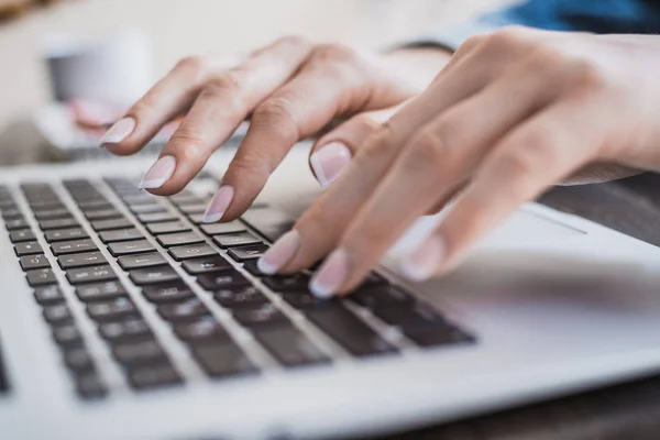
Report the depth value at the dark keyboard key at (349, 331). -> About 37.0 cm.
